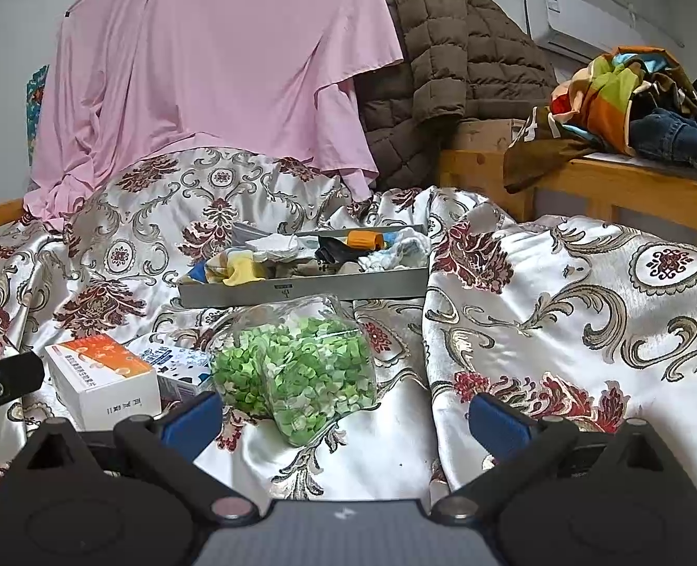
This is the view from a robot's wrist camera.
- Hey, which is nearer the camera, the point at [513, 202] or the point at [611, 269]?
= point at [611, 269]
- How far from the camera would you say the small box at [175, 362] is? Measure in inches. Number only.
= 13.3
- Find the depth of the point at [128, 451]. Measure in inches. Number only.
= 2.8
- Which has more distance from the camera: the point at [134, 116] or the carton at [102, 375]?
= point at [134, 116]
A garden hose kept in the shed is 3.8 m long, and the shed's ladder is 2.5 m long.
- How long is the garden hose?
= 3.8 m
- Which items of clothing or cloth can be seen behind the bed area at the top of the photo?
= A pink cloth, a brown quilted jacket and a pile of colourful fabrics
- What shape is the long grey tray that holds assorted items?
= Rectangular
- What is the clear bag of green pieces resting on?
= A shiny floral-patterned fabric
